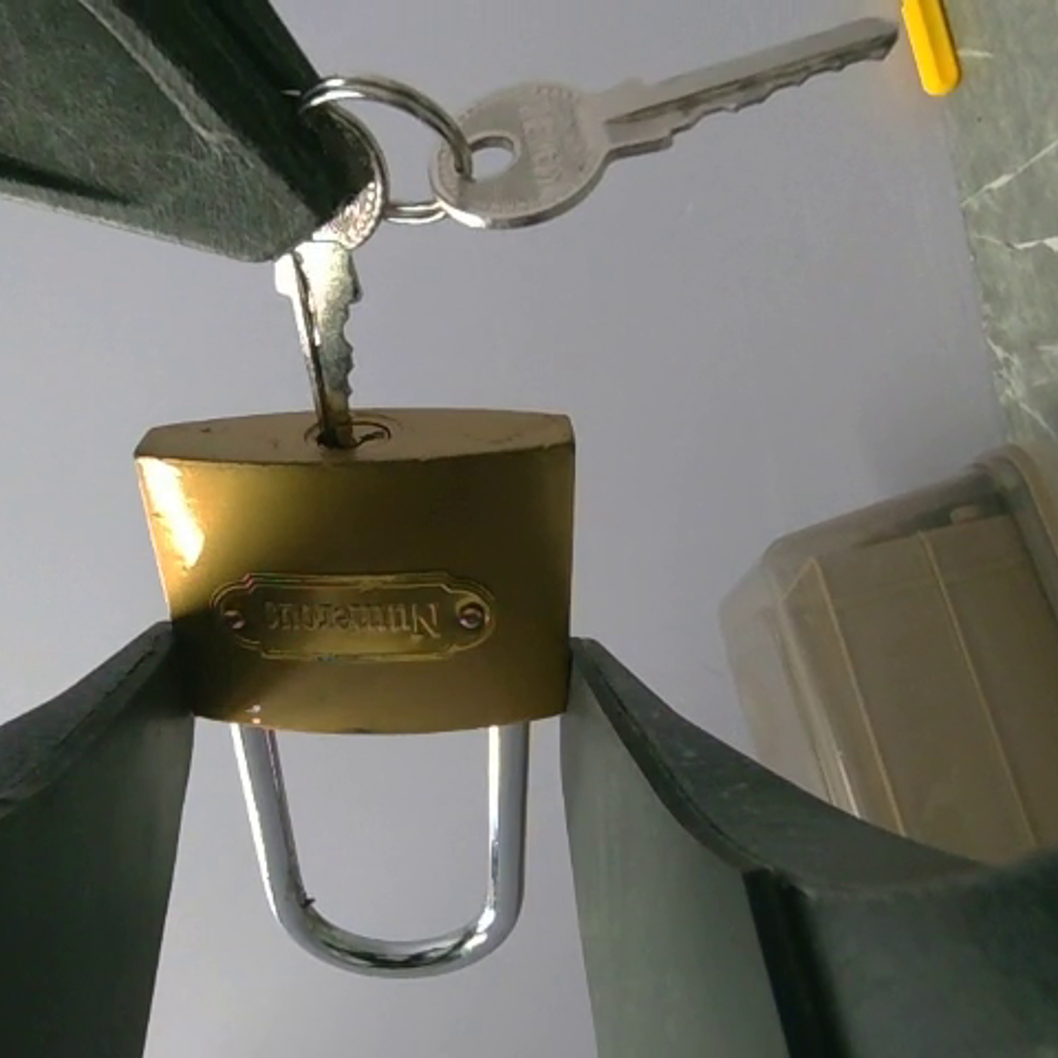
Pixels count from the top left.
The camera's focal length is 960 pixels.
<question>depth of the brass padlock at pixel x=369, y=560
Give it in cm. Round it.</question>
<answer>12cm.</answer>
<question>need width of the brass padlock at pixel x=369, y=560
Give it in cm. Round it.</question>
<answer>6cm.</answer>
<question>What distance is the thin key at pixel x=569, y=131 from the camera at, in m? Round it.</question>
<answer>0.09m.</answer>
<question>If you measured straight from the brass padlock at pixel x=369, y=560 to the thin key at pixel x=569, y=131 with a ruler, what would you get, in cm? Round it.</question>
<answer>6cm.</answer>
